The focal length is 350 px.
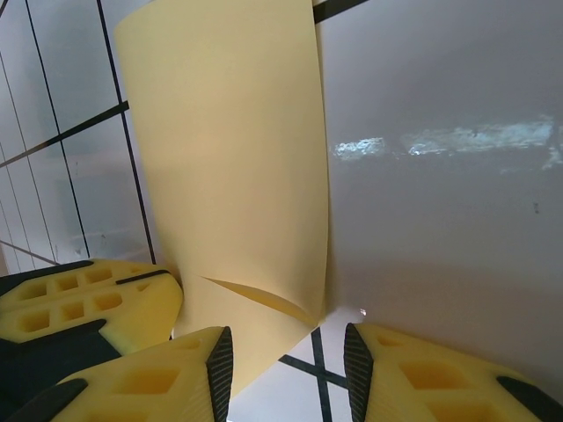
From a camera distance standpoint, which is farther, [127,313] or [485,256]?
[127,313]

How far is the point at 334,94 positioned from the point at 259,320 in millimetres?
79

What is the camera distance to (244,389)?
0.468 ft

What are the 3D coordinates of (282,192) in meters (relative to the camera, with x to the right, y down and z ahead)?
(0.000, -0.007, 0.102)

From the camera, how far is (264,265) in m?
0.115

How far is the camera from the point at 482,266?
70 millimetres

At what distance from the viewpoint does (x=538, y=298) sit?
65 millimetres

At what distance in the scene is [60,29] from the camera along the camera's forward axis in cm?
18.7

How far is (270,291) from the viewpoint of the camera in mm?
115

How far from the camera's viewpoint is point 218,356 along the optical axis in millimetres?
80

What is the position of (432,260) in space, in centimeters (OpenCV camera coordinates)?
(3.4, 1.0, 7.7)

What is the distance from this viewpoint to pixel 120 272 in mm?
151

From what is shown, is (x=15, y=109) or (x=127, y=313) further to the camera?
(x=15, y=109)

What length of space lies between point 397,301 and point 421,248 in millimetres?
16

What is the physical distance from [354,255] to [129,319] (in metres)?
0.087

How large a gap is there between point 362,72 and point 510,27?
28 mm

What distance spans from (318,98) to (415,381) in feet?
0.223

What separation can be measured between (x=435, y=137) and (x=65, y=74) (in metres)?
0.210

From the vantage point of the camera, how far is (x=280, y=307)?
0.114 metres

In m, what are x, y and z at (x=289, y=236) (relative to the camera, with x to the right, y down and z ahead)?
(0.003, 0.006, 0.104)

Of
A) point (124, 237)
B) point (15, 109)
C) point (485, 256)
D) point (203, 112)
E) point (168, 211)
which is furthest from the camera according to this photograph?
point (15, 109)

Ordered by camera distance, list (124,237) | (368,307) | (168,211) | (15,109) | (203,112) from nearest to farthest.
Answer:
(368,307) < (203,112) < (168,211) < (124,237) < (15,109)

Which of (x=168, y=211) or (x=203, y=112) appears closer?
(x=203, y=112)
